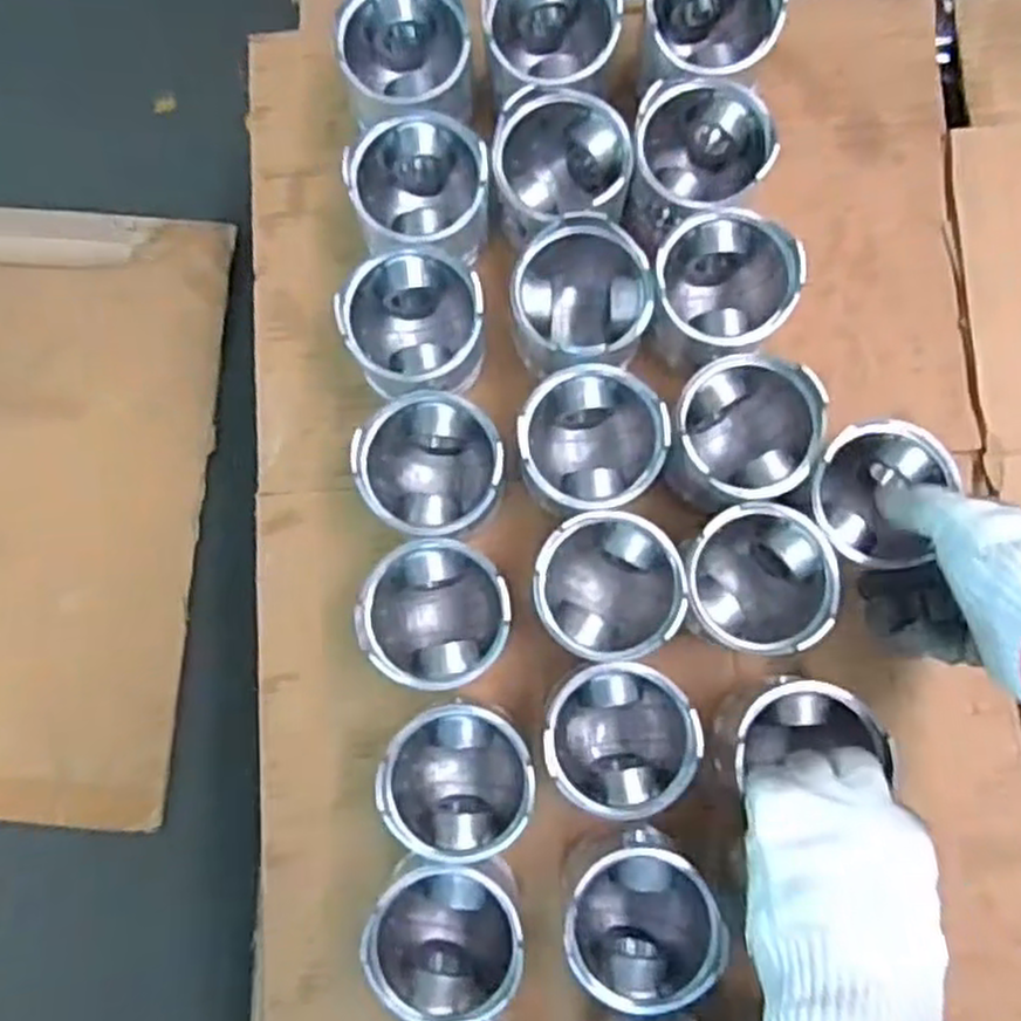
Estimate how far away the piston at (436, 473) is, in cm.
48.9
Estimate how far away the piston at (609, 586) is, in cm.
47.6
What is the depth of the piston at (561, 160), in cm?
50.6
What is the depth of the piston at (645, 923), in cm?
46.8
